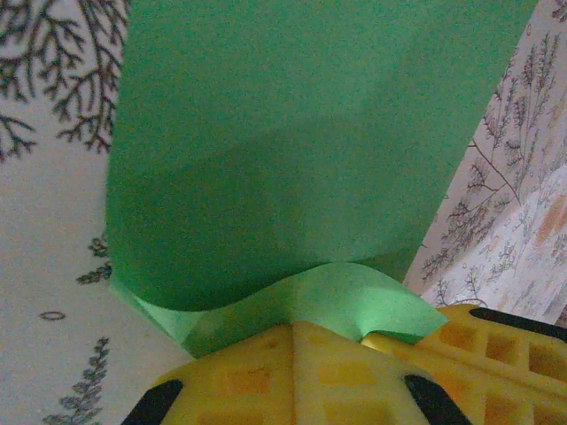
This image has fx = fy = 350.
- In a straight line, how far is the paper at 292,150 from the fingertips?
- The gap from the gripper tips to the paper at 292,150 is around 5.3 cm.
